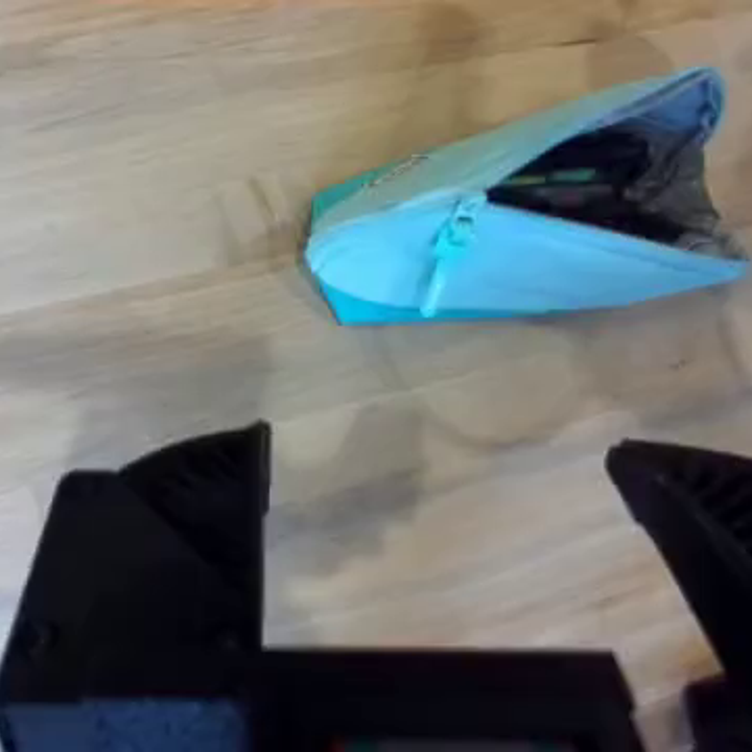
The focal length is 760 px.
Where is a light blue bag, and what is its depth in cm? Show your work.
Location: (425, 253)
Edge pixels: (504, 126), (545, 312)
Apparent span = √((545 − 504)² + (312 − 126)²) = 190 px
Physical span ≈ 10.2 cm
Depth = focal length × physical span / apparent span = 760 × 10.2 / 190 = 40.8 cm
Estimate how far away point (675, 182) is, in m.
0.442
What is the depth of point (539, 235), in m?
0.362
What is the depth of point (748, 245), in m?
0.495
